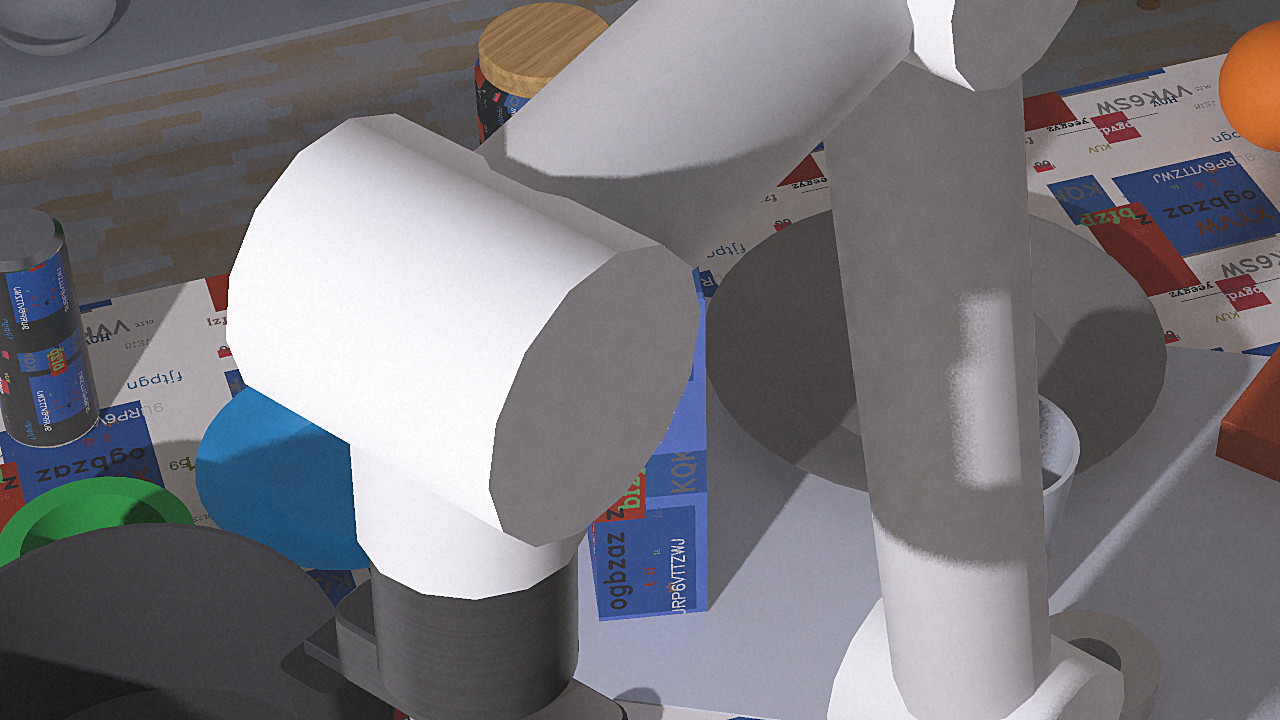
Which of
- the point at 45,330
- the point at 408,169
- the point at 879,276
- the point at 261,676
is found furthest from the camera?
the point at 45,330

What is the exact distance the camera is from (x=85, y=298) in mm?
2941

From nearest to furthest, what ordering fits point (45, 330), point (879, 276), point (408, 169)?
point (408, 169) → point (879, 276) → point (45, 330)

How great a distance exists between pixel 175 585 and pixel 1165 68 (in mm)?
768

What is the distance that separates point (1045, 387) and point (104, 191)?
1749 millimetres

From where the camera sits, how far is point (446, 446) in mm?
706

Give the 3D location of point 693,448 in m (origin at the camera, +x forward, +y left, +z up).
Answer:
(1.353, -0.026, -0.043)

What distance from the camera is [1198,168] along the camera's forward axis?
67.01 inches

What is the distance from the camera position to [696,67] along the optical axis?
2.500ft

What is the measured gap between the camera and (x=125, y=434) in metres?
1.544

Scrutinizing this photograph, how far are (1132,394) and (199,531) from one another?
524mm

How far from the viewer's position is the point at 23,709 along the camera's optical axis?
1358mm

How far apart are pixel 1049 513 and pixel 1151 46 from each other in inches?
78.07

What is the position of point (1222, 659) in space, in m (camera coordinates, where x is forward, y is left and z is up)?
(1.398, -0.293, -0.151)

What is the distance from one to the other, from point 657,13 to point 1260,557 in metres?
0.774

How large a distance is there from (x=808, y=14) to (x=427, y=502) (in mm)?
174

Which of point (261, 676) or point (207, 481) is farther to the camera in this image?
point (207, 481)

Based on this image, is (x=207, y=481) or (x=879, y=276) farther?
(x=207, y=481)

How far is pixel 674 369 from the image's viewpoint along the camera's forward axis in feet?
2.471

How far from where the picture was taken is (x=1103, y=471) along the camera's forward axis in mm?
1502

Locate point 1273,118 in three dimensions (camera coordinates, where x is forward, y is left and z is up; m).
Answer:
(1.669, -0.381, 0.145)

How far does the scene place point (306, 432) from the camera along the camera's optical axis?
1.533 m
